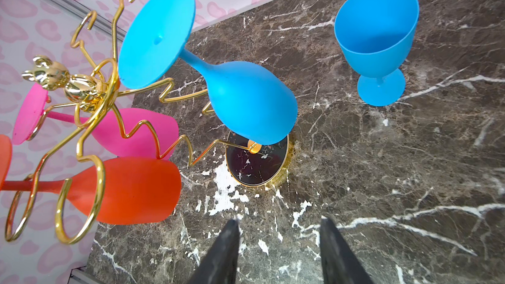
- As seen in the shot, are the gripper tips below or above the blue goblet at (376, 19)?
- Below.
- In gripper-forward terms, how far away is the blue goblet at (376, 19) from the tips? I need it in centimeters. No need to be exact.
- 23 cm.
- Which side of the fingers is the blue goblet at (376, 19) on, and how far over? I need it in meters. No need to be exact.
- 0.13 m right.
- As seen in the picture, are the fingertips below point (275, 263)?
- No.
